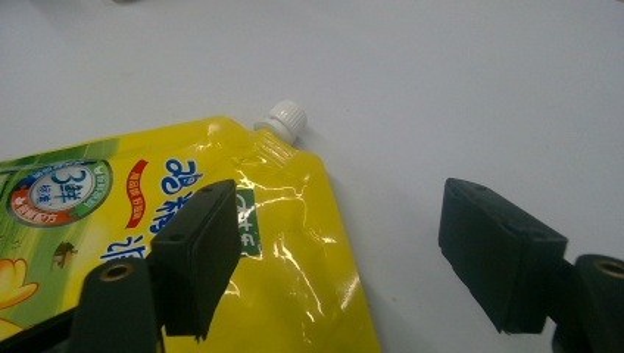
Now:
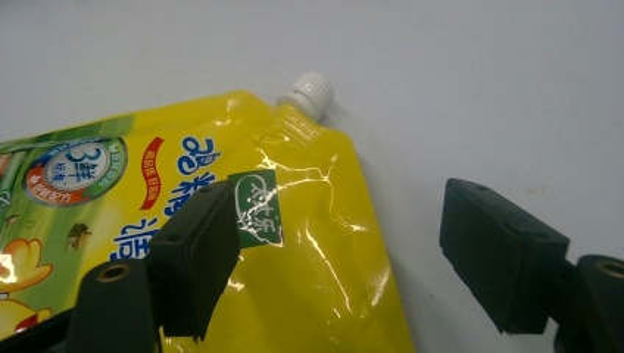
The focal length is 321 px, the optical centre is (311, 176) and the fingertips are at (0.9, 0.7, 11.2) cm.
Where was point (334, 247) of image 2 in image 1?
[307, 258]
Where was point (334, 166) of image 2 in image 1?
[307, 185]
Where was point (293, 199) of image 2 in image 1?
[270, 215]
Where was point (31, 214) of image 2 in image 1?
[16, 234]
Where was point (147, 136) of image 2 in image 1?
[132, 158]
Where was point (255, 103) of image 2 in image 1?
[235, 128]
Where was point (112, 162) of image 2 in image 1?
[97, 183]
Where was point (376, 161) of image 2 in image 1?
[345, 180]
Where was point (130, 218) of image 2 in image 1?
[116, 236]
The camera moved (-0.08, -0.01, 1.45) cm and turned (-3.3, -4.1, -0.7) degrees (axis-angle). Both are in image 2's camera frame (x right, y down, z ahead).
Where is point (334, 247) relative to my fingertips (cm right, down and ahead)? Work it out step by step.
In image 1: (307, 258)
Lens distortion: small
With the camera's turn undone = (307, 258) rotated by (3.3, 4.1, 0.7) degrees = (329, 239)
Disparity in y = 239 - 247 = -8 px, too small to triangulate
Estimated depth ~ 11.3 cm
Right of the camera = (x - centre x) * depth / focal length = (334 - 311) * 11.3 / 321 = 0.8 cm
Down from the camera = (y - centre y) * depth / focal length = (247 - 176) * 11.3 / 321 = 2.5 cm
From the fingertips = (right, down, depth) - fingertips = (0.8, 2.5, 11.3) - (0.9, 0.7, 11.2) = (-0.1, 1.8, 0.1) cm
Between the fingers? maybe
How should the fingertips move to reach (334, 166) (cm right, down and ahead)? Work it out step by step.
In image 1: (307, 185)
Lens distortion: small
With the camera's turn undone = (307, 185) rotated by (3.3, 4.1, 0.7) degrees = (330, 167)
Disparity in x = 330 - 334 = -4 px, too small to triangulate
Estimated depth ~ 13.0 cm
Right of the camera = (x - centre x) * depth / focal length = (334 - 311) * 13.0 / 321 = 0.9 cm
Down from the camera = (y - centre y) * depth / focal length = (166 - 176) * 13.0 / 321 = -0.4 cm
From the fingertips = (right, down, depth) - fingertips = (0.9, -0.4, 13.0) - (0.9, 0.7, 11.2) = (0.0, -1.1, 1.8) cm
Between the fingers? no
